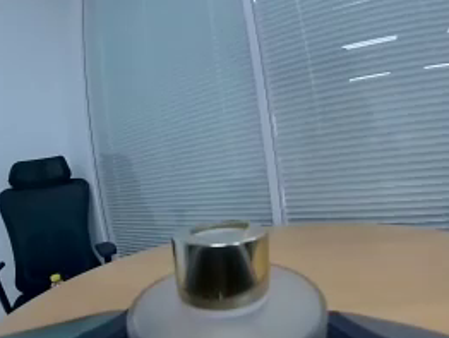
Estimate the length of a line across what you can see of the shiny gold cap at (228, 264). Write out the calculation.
Physical size ≈ 2.8 cm
Opposite edges: (175, 271), (269, 260)
Size in pixels = √((269 - 175)² + (271 - 260)²) = 95 px
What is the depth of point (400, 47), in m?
0.61
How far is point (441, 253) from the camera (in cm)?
41.4
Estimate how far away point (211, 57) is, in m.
0.93
